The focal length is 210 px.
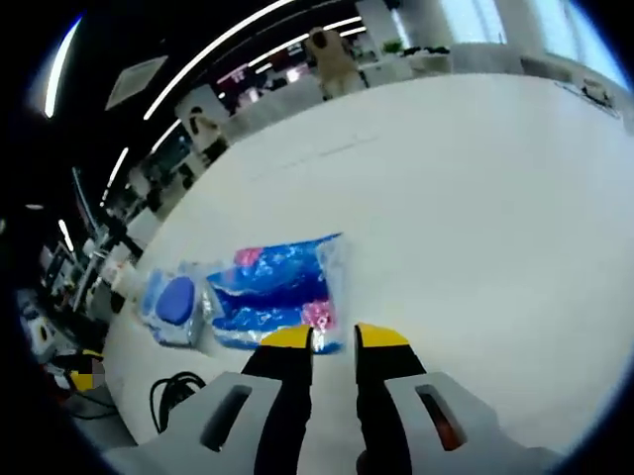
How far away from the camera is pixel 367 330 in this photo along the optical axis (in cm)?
9.4

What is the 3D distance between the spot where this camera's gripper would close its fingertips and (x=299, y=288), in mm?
41

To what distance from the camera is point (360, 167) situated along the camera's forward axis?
0.277 metres

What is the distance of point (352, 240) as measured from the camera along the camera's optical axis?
0.632 ft

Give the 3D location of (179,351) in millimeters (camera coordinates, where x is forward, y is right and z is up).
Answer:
(171, -173, -141)

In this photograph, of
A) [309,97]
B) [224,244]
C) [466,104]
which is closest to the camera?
[224,244]

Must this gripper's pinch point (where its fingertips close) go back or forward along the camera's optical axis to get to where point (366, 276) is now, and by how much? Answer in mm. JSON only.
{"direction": "forward", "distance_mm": 33}

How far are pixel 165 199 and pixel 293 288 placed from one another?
15.389 feet

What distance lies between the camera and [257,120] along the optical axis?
2697 millimetres

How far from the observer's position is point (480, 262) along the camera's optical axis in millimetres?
124

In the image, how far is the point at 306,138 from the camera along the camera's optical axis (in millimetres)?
479

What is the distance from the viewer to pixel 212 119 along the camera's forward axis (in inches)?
99.50

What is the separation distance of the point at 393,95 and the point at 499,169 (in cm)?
48.7

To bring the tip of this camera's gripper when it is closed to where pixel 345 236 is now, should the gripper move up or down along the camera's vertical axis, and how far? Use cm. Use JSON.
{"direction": "up", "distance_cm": 5.2}

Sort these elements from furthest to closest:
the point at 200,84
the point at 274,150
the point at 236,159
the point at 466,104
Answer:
the point at 200,84
the point at 236,159
the point at 274,150
the point at 466,104

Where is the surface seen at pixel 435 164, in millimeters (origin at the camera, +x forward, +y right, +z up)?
(220, 130, 81)

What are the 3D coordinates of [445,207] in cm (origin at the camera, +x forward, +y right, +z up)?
(17.3, 11.0, 2.3)

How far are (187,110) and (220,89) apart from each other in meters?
0.889

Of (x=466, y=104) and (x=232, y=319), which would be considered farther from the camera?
(x=466, y=104)

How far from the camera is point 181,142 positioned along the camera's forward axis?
3.158 metres

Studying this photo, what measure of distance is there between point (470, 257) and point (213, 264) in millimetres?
288

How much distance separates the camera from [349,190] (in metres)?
0.250

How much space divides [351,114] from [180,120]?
424.3 centimetres

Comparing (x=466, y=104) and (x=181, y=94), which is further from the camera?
(x=181, y=94)

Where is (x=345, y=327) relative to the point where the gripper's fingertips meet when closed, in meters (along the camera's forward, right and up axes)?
(0.010, 0.002, -0.012)

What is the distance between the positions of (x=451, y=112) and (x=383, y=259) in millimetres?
356

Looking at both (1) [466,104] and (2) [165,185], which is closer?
(1) [466,104]
